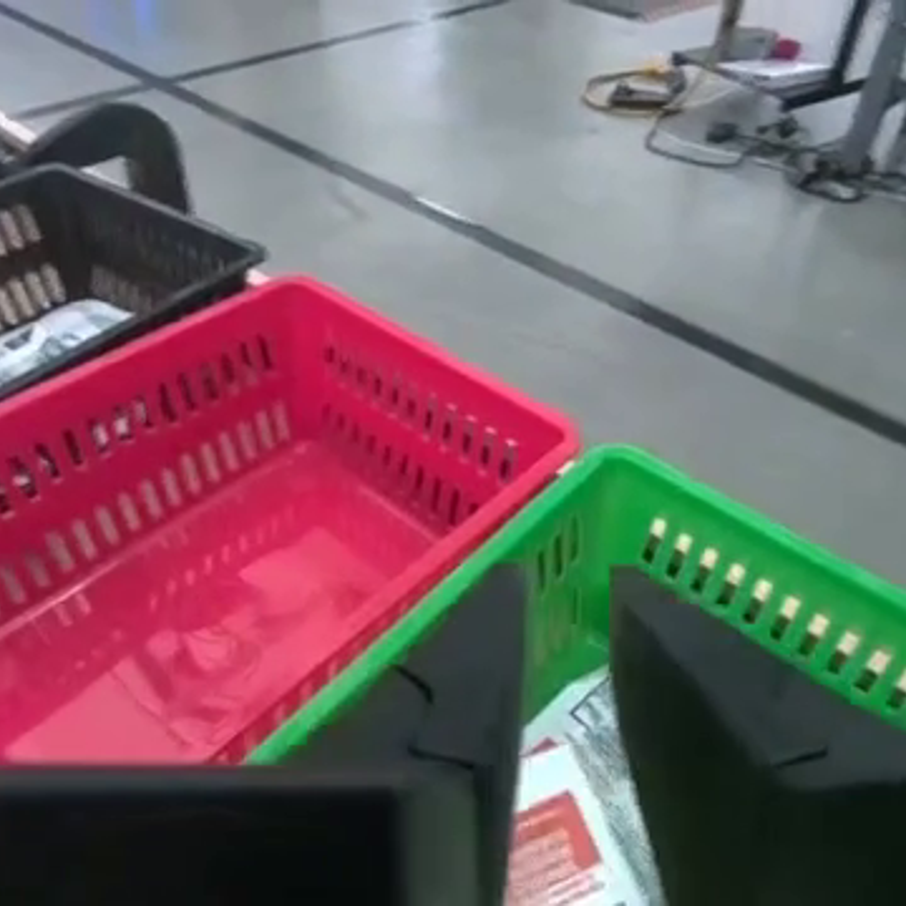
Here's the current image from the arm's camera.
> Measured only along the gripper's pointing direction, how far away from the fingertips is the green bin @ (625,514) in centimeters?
Along the gripper's pointing direction, the green bin @ (625,514) lies ahead of the fingertips by 8.7 centimetres.
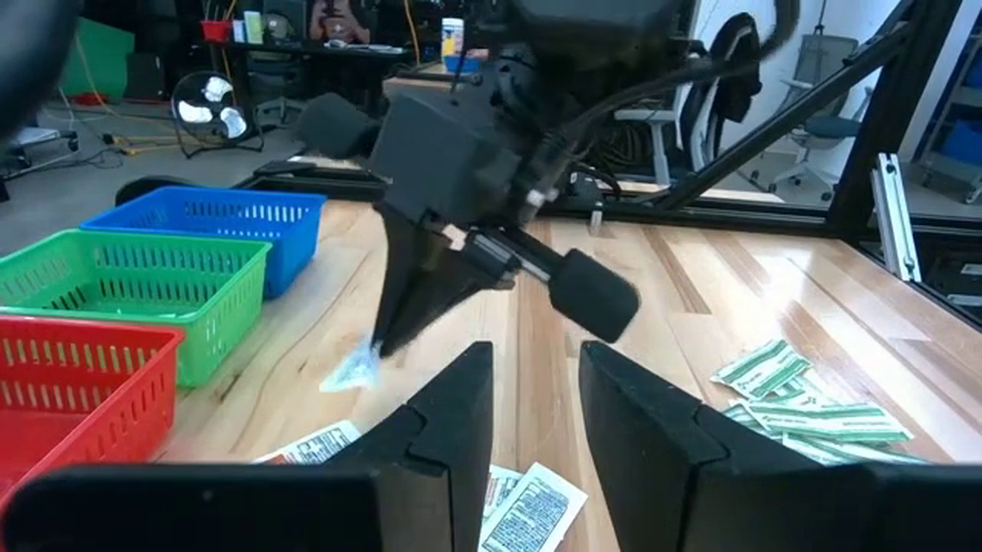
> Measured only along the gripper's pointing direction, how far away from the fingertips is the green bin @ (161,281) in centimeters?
Along the gripper's pointing direction, the green bin @ (161,281) lies ahead of the fingertips by 25.0 centimetres.
